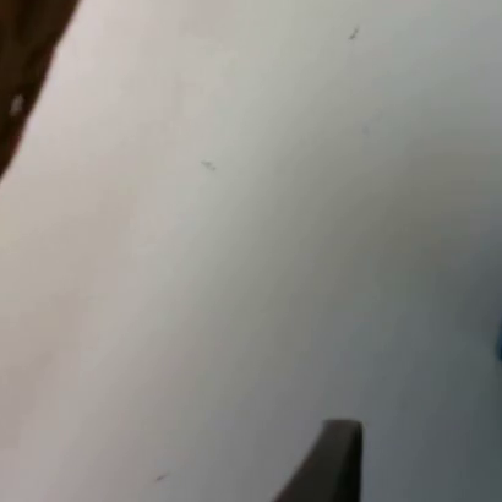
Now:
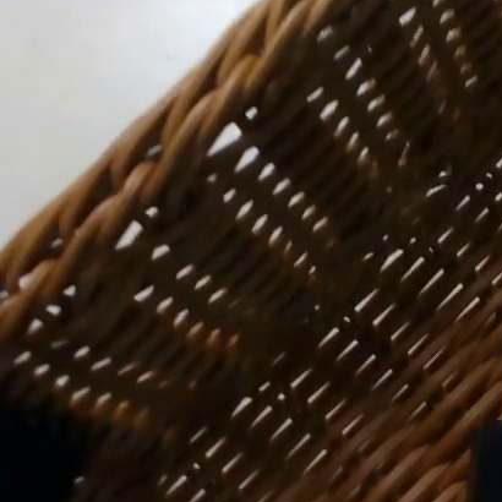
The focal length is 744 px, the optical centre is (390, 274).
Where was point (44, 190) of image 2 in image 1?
out of view
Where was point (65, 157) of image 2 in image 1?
out of view
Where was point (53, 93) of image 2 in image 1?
out of view
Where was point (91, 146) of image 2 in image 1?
out of view
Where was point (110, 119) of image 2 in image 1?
out of view
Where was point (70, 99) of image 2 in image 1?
out of view
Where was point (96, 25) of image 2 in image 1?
out of view
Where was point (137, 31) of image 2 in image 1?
out of view
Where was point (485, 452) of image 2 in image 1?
on the gripper
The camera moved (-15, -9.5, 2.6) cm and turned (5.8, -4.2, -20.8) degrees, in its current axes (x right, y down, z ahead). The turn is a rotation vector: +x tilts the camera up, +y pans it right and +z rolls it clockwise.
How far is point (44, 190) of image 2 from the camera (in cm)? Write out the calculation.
Same point in image 1: out of view, so can't triangulate
Depth ≈ 33.1 cm
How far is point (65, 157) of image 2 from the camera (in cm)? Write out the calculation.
Same point in image 1: out of view, so can't triangulate
Depth ≈ 33.4 cm
